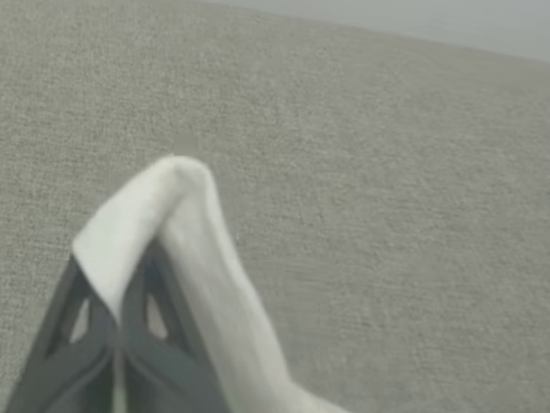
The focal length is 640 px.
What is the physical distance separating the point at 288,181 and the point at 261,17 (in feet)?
0.534

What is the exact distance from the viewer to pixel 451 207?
0.266m

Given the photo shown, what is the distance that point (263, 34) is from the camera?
1.159ft

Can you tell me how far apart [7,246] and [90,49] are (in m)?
0.133

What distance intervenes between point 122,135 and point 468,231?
13.5 cm

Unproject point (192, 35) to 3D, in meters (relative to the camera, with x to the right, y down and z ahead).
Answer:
(-0.042, -0.088, 0.328)

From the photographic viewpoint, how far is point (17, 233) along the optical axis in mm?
191

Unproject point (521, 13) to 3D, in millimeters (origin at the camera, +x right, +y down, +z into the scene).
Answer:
(215, -172, 615)

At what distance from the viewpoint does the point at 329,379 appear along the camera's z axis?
18.9 cm

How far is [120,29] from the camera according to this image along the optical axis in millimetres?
312

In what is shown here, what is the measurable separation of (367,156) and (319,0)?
0.331 meters

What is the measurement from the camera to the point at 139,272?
0.088 metres

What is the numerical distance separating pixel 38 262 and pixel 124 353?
121mm

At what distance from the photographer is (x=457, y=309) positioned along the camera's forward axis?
225mm

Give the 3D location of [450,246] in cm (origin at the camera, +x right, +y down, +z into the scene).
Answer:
(6.2, 1.4, 24.8)

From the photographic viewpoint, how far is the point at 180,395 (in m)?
0.071

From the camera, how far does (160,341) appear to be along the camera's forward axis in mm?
78

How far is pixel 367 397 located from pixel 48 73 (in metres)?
0.179
